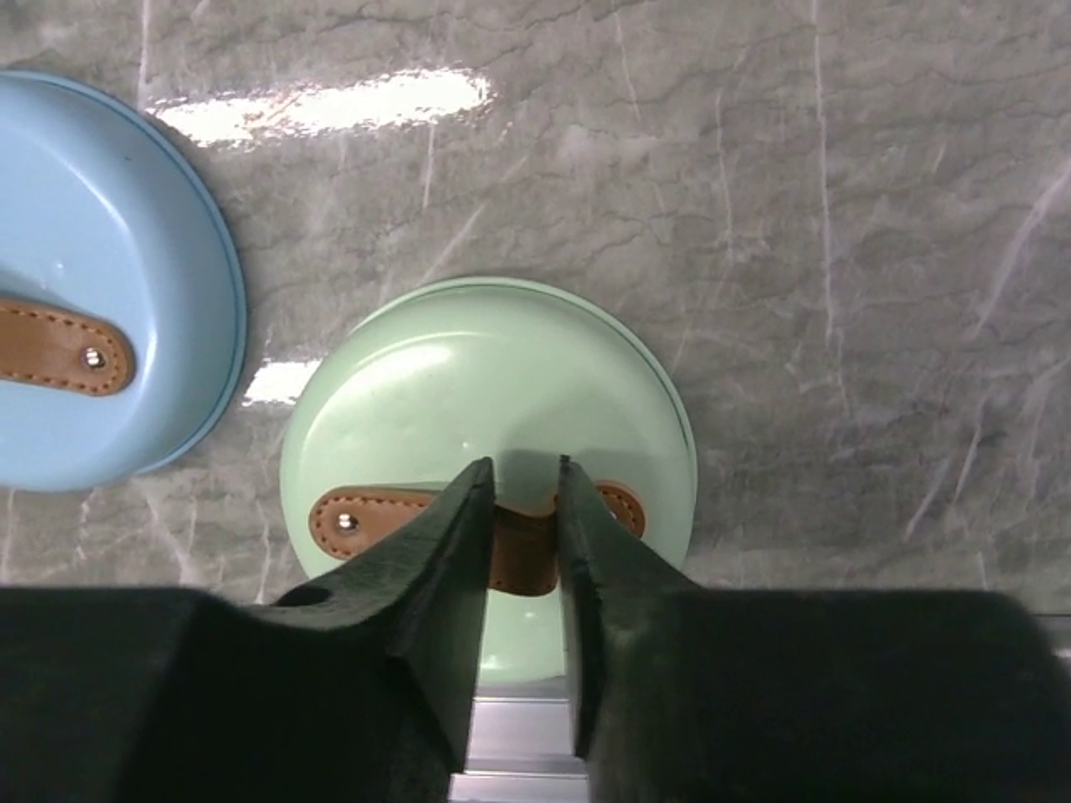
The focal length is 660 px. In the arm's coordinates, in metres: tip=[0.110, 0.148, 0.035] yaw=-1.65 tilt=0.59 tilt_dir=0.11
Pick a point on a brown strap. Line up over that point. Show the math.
Brown strap: pixel (64, 350)
Spot straight below the gripper: (528, 470)
Gap right in the picture ≈ -0.112 m
Gap up in the picture ≈ 0.027 m
Picture right, in the arm's axes = (cos(yaw), sin(yaw)) = (cos(-1.65), sin(-1.65)) = (-0.079, -0.997)
Picture up, in the arm's axes = (-sin(yaw), cos(yaw)) = (0.997, -0.079)
Move = gap right * picture right + gap up * picture up = -0.112 * (-0.079, -0.997) + 0.027 * (0.997, -0.079) = (0.036, 0.110) m
Goal = tip + move = (0.110, 0.148) + (0.036, 0.110) = (0.146, 0.258) m
Distance to move = sqrt(0.036^2 + 0.110^2) = 0.116 m
Already lined up (within 0.02 m)? 0.116 >= 0.02, so no
